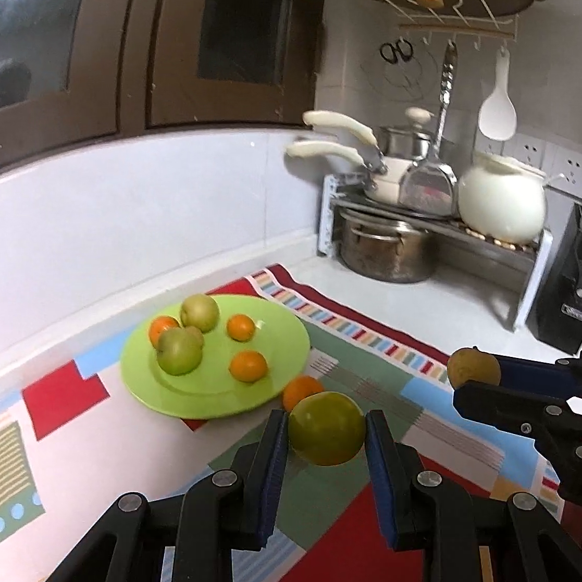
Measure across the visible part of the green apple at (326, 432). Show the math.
Actual size ≈ 2.9 cm
Opposite edges: (326, 391), (326, 466)
Size in the image = 466 − 391 = 75 px
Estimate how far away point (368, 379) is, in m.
0.350
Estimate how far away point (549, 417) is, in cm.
9.7
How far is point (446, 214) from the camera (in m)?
0.465
